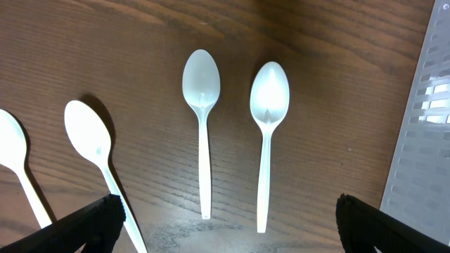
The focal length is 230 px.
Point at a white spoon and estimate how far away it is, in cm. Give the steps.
Location: (200, 74)
Opposite edges: (201, 50), (201, 212)
Size in the image = 212 − 50 = 162 px
True size ≈ 16.4 cm
Distance = focal length × true size / size in the image = 230 × 16.4 / 162 = 23.3 cm
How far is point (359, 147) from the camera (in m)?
0.23
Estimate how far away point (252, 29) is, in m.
0.23
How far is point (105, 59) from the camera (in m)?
0.23
